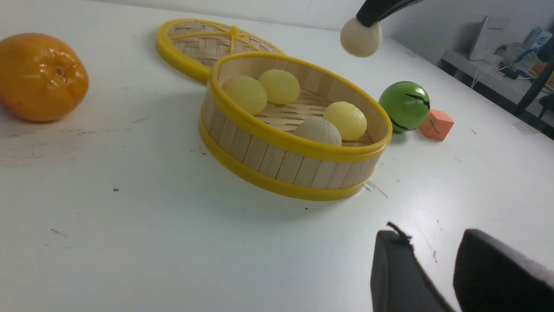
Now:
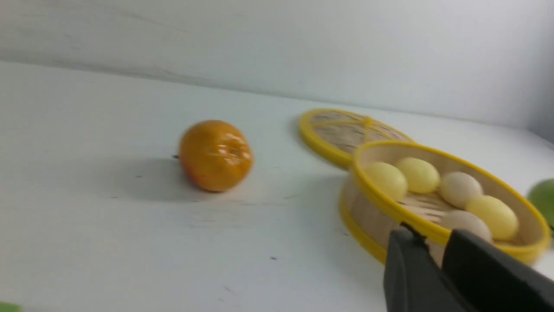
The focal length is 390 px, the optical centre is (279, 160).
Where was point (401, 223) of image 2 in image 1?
[257, 137]
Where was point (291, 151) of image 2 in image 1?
[146, 69]
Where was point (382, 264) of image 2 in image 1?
[243, 179]
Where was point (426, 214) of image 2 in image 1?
[285, 124]
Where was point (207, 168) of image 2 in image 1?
[24, 93]
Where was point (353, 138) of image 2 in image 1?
[218, 51]
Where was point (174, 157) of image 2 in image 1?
out of view
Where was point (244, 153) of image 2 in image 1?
[76, 73]
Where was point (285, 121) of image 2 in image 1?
[140, 34]
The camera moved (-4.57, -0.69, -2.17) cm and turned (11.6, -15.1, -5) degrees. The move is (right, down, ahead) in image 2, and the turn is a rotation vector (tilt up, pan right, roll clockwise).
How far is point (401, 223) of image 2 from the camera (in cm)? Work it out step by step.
Same point in image 1: (257, 137)
Lens distortion: small
Corrected for the turn = (257, 137) rotated by (-11.6, 15.1, 5) degrees = (360, 220)
Parallax in x = 360 − 401 = -41 px
Pixels from centre = 360 − 279 = 81 px
Depth = (focal length × move right − pixels from centre × move ahead) / parallax = (390 × (-4.57) − 81 × (-2.17)) / (-41) = (-1782.3 − (-175.77)) / (-41) = -1606.53 / (-41) = 39.2 cm
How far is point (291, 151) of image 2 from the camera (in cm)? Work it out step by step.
Same point in image 1: (146, 69)
Lens distortion: small
Corrected for the turn = (146, 69) rotated by (-11.6, 15.1, 5) degrees = (260, 146)
Parallax in x = 260 − 291 = -31 px
Pixels from centre = 260 − 279 = -19 px
Depth = (focal length × move right − pixels from centre × move ahead) / parallax = (390 × (-4.57) − (-19) × (-2.17)) / (-31) = (-1782.3 − 41.23) / (-31) = -1823.53 / (-31) = 58.8 cm
